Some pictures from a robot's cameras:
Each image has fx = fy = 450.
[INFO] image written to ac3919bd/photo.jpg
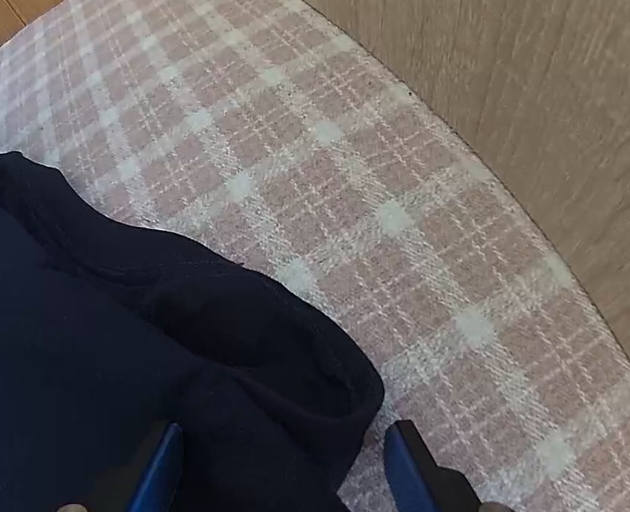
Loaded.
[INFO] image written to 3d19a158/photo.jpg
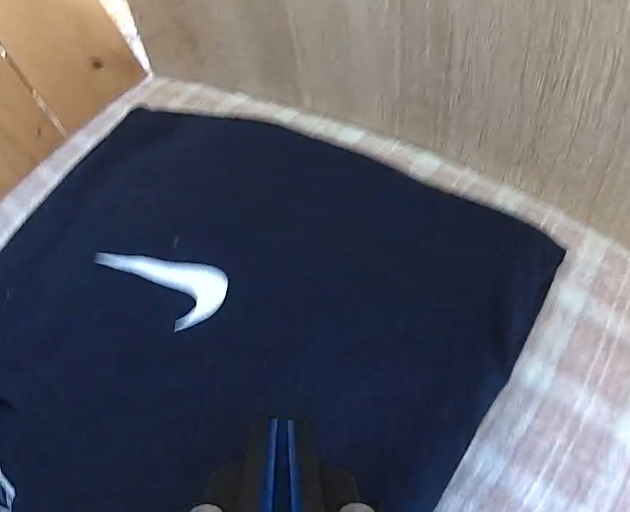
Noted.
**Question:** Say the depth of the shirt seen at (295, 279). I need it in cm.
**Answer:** ~18.1 centimeters

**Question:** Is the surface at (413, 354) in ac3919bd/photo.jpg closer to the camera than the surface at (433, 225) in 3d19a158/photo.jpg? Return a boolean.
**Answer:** true

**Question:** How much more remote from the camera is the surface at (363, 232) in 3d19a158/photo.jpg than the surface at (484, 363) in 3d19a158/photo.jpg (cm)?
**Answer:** ~4.0 centimeters

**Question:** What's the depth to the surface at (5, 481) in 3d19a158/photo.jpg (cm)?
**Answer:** ~14.7 centimeters

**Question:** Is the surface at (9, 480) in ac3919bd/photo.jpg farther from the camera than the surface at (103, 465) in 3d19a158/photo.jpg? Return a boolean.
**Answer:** false

